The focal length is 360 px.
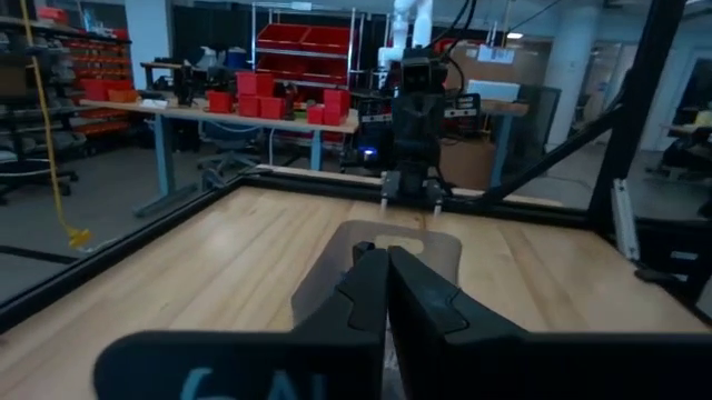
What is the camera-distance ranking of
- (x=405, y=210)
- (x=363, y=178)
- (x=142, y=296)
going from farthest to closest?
(x=363, y=178) > (x=405, y=210) > (x=142, y=296)

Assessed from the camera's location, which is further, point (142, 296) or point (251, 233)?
point (251, 233)

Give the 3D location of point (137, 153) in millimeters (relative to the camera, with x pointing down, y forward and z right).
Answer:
(-609, 4377, -2710)

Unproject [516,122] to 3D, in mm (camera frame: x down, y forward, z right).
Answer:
(-589, 2613, 1153)

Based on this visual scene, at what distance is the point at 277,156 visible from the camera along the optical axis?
373.8 centimetres

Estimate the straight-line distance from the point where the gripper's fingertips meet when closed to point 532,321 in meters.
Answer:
0.381

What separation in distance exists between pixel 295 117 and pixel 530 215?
194.4 centimetres

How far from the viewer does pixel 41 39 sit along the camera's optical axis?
353.0cm

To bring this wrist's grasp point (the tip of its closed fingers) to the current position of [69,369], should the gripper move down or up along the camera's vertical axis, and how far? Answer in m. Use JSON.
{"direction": "down", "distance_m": 0.121}

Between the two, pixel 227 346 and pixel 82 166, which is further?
pixel 82 166

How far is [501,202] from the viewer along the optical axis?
0.761m

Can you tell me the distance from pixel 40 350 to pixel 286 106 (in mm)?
2218

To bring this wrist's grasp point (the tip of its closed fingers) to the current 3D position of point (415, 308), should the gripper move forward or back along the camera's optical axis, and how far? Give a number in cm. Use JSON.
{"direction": "back", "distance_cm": 3.4}

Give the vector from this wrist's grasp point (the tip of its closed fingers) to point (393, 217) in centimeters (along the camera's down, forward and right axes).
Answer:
(0.7, 58.1, 5.6)

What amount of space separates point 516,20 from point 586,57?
3.251 ft

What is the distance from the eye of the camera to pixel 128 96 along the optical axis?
251.0 centimetres

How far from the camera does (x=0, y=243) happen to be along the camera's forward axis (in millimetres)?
2182

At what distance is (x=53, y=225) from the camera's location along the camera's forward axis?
2.482m

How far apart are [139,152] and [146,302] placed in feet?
15.781

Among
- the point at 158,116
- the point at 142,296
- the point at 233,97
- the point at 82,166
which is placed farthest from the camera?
the point at 82,166

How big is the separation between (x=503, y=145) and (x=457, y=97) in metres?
1.861

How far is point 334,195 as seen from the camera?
76.8cm

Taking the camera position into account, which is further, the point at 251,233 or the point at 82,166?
the point at 82,166

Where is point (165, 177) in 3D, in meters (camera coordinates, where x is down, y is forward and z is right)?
(-0.218, 2.968, -1.603)

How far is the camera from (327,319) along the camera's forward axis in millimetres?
63

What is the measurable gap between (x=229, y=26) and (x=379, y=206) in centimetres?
466.8

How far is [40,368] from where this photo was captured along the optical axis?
30.0 cm
